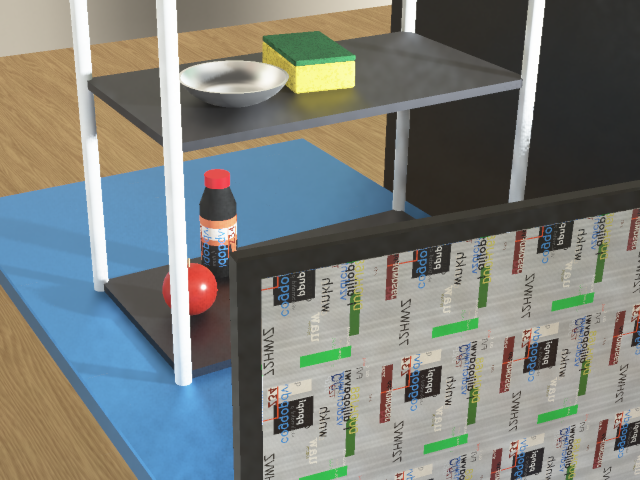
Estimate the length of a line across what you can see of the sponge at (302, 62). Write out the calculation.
Actual span ≈ 9.0 cm
Edge pixels: (274, 65), (354, 58)
Span in the image = √((354 − 274)² + (65 − 58)²) = 80 px
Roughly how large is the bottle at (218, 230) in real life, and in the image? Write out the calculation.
Actual span ≈ 13.2 cm
Edge pixels: (218, 169), (218, 277)
Span in the image = 277 − 169 = 108 px
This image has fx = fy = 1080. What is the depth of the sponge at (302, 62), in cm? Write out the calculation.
Distance from the camera = focal length × actual span / span in the image = 1080 × 9.0 / 80 = 121.5 cm
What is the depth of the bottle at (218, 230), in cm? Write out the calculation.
Distance from the camera = focal length × actual span / span in the image = 1080 × 13.2 / 108 = 132.0 cm
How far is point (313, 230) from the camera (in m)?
1.419
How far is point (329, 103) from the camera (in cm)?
111.1
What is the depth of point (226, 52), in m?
5.233
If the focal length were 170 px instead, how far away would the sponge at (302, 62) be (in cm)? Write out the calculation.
Distance from the camera = focal length × actual span / span in the image = 170 × 9.0 / 80 = 19.1 cm
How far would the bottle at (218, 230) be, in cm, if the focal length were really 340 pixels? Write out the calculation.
Distance from the camera = focal length × actual span / span in the image = 340 × 13.2 / 108 = 41.6 cm
